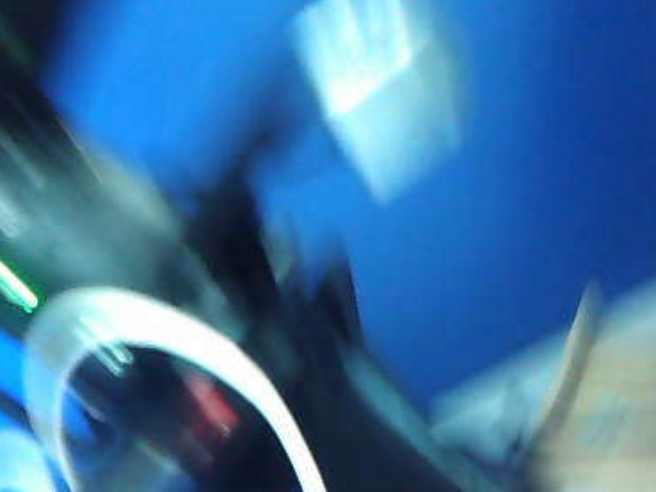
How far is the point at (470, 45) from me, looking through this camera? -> Roughly 53.1 centimeters from the viewpoint.
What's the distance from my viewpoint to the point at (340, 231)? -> 54.7 centimeters, roughly.
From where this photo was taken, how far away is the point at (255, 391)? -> About 18.6 centimeters.
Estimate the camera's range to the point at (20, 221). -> Around 20.0 centimeters.
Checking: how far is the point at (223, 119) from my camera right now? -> Around 48.5 centimeters.
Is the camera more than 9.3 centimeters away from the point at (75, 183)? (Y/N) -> Y
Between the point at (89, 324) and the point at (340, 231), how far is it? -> I get 35.9 centimeters.
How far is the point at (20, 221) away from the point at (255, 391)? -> 7.4 centimeters
